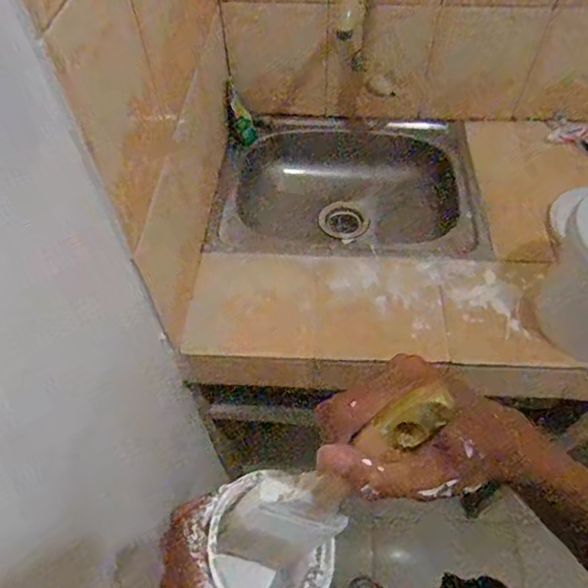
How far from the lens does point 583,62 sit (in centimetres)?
90.1

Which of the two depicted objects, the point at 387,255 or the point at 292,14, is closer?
the point at 387,255

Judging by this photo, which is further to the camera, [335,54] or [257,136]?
[257,136]

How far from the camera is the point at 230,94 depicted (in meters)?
1.00

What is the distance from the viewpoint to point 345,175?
1083mm

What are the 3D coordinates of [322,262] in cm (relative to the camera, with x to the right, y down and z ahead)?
(4.8, -5.3, 85.5)

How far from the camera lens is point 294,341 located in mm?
764

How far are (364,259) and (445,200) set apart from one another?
0.25m

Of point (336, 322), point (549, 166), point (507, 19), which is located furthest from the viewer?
point (549, 166)

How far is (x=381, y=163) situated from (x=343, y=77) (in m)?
0.19

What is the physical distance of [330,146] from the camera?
1.08 meters

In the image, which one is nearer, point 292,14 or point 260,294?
point 260,294

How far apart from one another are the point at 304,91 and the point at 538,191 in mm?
540

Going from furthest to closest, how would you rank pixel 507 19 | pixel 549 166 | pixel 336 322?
pixel 549 166, pixel 507 19, pixel 336 322

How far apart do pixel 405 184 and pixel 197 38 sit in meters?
0.49

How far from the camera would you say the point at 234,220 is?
0.94 metres

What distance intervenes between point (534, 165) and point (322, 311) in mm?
613

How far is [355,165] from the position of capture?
107.2 cm

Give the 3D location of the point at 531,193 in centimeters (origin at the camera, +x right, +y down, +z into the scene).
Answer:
(51.2, -21.7, 107.6)

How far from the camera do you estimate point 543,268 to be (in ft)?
2.70

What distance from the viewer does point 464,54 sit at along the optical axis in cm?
102.7

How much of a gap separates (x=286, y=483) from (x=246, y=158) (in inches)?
33.15

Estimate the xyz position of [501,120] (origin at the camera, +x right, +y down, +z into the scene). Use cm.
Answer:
(44.9, -37.5, 108.0)
